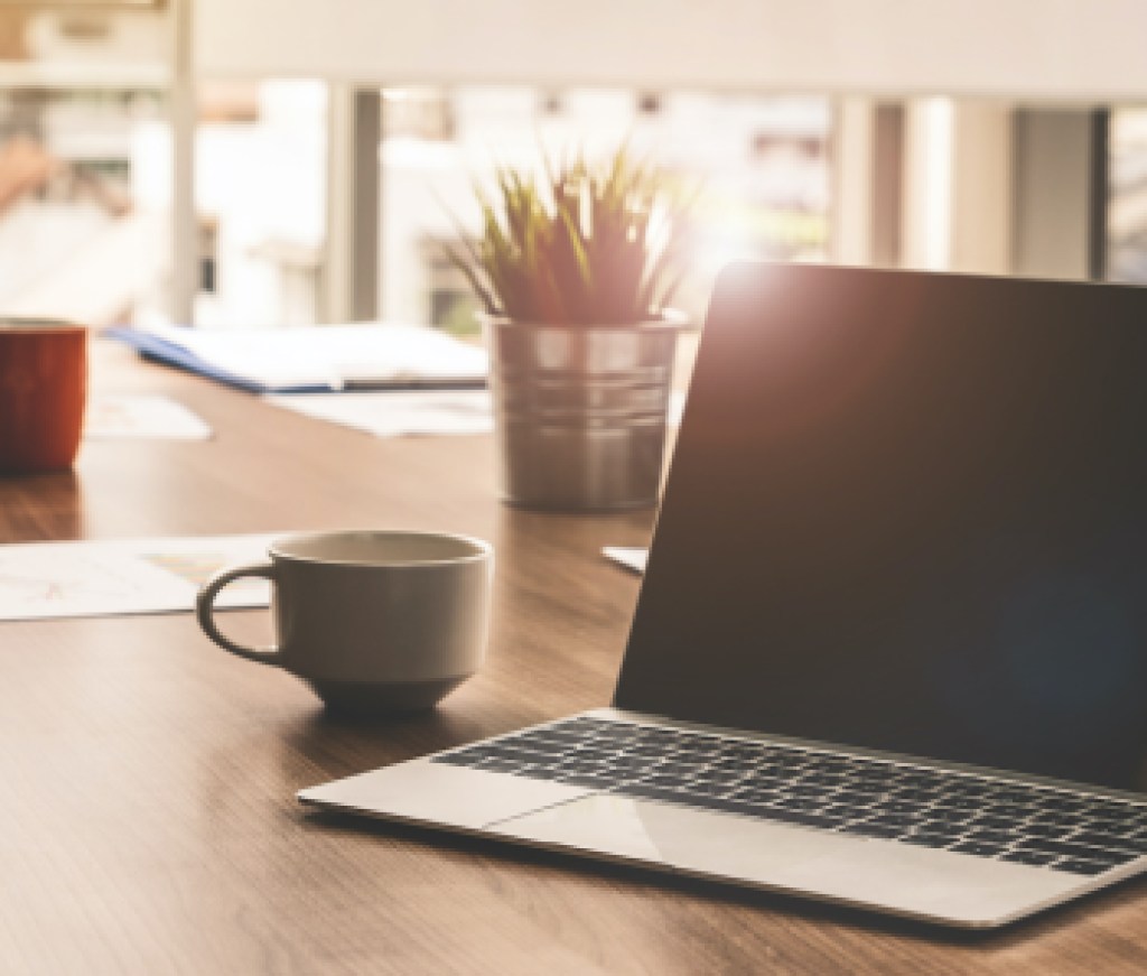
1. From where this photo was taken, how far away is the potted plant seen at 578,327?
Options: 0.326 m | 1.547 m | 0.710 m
1.547 m
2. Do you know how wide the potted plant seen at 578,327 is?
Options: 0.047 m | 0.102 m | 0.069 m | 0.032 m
0.102 m
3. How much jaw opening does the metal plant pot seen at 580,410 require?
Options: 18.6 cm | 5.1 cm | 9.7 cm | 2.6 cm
9.7 cm
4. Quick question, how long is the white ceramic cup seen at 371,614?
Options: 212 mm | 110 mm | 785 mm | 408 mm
110 mm
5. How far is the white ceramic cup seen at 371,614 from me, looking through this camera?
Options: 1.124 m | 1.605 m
1.124 m
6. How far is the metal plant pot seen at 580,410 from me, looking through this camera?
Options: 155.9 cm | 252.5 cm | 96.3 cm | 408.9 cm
155.9 cm
